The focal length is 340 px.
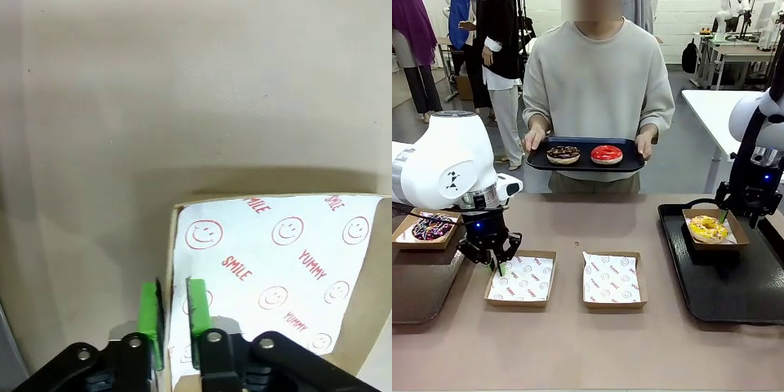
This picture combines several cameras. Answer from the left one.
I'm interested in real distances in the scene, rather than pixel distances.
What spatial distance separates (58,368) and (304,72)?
0.495 feet

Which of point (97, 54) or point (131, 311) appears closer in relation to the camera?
point (97, 54)

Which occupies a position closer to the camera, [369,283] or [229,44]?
[229,44]

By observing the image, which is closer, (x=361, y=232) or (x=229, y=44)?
(x=229, y=44)

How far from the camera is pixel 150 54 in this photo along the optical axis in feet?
0.429

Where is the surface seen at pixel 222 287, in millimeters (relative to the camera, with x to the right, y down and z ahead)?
(14, 48, 170)

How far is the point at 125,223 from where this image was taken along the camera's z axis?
157 millimetres

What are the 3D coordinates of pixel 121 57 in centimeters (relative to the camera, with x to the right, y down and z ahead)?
(-3.0, -5.7, 12.9)

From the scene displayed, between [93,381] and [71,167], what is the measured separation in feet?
0.303

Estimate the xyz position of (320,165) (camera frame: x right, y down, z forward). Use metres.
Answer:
(0.063, -0.015, 0.161)

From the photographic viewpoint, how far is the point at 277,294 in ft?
0.591

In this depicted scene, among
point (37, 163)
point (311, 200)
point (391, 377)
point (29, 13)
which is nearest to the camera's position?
point (29, 13)

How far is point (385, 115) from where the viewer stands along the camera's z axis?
6.17 inches

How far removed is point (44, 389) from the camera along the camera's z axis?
0.242 ft

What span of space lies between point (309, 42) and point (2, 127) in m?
0.144

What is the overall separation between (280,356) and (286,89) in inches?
4.38

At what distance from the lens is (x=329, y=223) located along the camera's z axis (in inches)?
6.64

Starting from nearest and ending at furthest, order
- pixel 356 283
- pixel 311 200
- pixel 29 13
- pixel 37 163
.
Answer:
pixel 29 13 → pixel 37 163 → pixel 311 200 → pixel 356 283

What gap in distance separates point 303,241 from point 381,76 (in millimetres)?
96

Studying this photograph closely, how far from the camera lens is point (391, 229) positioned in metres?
0.163

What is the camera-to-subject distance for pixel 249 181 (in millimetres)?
159

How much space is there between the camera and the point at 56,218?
0.151m

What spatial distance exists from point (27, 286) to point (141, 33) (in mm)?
139
